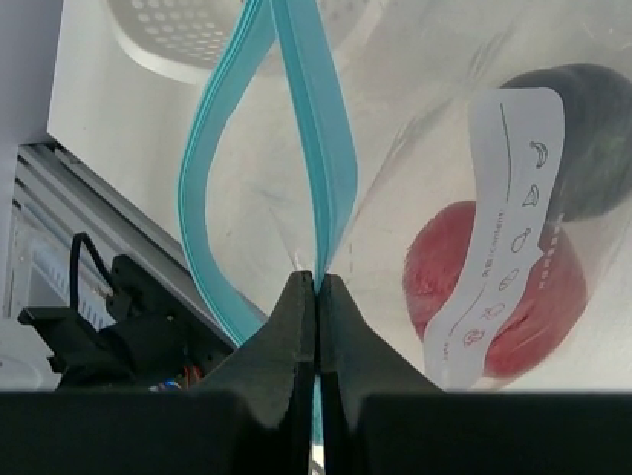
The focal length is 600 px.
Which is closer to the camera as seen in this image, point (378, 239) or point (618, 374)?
point (618, 374)

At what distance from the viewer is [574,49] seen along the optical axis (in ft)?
0.895

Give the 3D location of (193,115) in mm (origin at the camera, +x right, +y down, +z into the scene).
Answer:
(-102, -101, 495)

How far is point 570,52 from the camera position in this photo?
10.81 inches

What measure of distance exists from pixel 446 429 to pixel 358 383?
49 millimetres

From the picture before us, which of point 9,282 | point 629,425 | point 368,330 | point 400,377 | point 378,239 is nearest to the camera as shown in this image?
point 629,425

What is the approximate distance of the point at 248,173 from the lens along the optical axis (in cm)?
44.5

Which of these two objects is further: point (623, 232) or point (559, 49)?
point (623, 232)

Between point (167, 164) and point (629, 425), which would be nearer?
point (629, 425)

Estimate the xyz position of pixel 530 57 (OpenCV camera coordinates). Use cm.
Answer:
(10.5, -8.8, 28.8)

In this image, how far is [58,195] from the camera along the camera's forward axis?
64.7cm

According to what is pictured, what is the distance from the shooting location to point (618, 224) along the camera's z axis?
296 mm

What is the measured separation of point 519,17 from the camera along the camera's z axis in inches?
11.35

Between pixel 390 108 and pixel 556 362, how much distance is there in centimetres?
17.1

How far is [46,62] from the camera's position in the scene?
648 mm

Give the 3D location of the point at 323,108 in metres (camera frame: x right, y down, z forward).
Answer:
(0.002, -0.028, 0.129)

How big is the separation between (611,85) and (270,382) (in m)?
0.235

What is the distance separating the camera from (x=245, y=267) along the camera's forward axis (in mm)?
472

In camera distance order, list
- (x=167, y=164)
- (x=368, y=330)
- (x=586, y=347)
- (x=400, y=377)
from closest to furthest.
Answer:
(x=400, y=377)
(x=368, y=330)
(x=586, y=347)
(x=167, y=164)

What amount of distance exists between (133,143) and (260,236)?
17.8 centimetres

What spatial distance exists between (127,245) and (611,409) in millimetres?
578

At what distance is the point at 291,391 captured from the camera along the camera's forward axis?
0.258ft

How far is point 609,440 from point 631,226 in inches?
11.87
